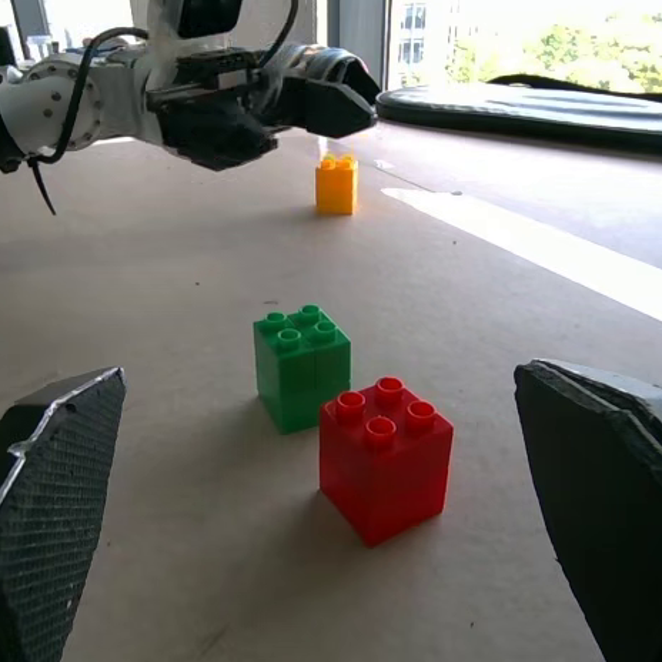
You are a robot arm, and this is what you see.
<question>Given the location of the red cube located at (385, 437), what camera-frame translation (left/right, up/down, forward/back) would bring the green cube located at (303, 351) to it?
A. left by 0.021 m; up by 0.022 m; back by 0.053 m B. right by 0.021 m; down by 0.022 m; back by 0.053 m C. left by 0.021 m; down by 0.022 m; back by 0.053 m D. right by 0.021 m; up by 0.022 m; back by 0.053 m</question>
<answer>B</answer>
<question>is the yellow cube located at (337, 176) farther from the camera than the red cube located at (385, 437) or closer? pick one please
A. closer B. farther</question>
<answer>B</answer>
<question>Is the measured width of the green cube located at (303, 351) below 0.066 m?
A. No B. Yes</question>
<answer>B</answer>
